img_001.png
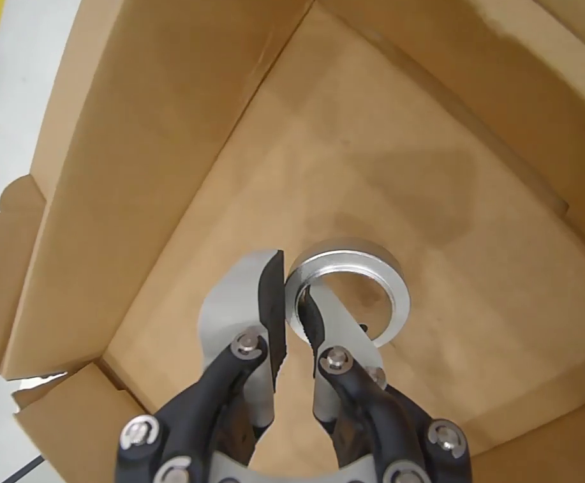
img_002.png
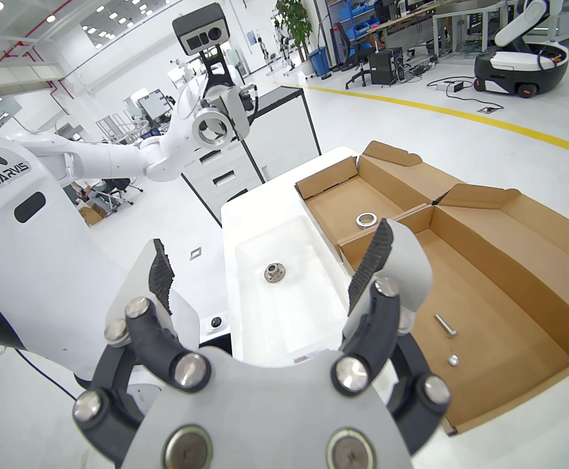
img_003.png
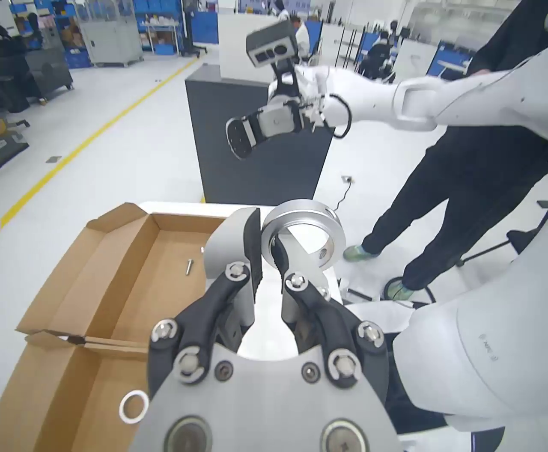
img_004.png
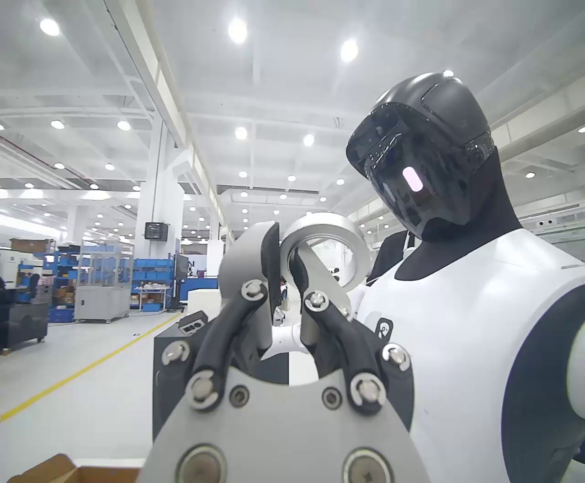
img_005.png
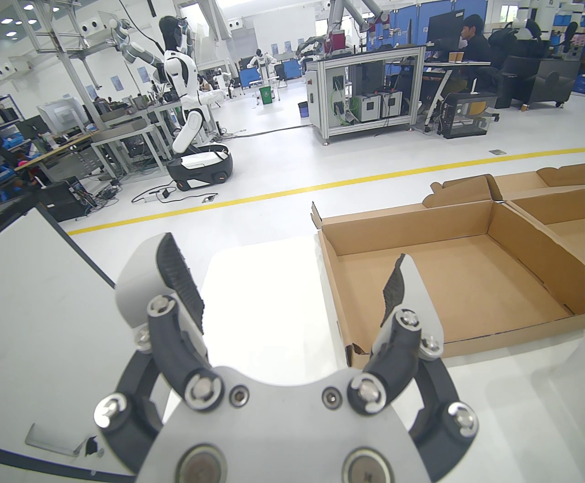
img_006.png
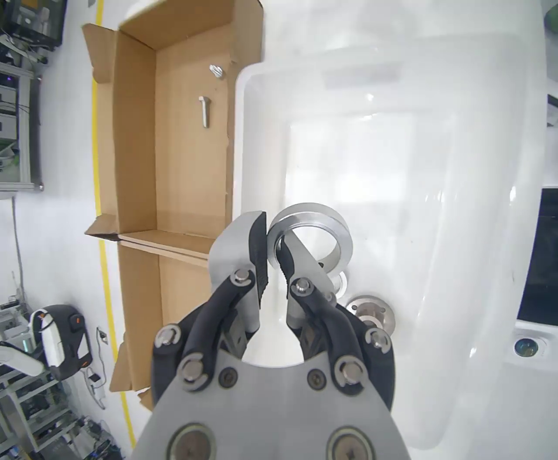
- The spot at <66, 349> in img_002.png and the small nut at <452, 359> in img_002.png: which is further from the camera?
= spot at <66, 349> in img_002.png
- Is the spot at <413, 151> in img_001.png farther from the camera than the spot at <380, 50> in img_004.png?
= No
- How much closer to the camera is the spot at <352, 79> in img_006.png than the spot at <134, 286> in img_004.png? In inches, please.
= 235.9
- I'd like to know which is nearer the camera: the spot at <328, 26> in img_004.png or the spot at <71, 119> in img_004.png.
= spot at <328, 26> in img_004.png
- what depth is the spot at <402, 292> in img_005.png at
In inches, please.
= 3.8
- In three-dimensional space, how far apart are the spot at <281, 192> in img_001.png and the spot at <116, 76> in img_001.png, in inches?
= 3.1
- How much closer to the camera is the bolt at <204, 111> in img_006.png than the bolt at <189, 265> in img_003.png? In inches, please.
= 8.6
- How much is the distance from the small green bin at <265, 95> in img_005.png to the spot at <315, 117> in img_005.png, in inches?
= 151.6
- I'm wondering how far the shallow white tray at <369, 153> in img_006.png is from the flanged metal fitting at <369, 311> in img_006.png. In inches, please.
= 6.9
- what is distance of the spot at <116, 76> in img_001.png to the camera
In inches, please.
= 4.5
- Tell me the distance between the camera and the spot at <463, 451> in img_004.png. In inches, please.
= 7.3
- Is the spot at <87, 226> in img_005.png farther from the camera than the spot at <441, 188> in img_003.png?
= Yes
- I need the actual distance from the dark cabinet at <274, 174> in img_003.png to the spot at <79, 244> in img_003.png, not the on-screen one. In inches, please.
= 38.8
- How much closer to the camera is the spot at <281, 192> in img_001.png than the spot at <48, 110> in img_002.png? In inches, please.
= 192.1
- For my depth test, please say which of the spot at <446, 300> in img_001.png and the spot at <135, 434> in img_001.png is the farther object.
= spot at <446, 300> in img_001.png
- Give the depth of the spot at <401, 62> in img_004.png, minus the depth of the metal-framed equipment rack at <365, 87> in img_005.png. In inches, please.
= 55.8
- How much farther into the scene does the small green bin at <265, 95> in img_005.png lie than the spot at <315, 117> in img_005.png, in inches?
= 114.2
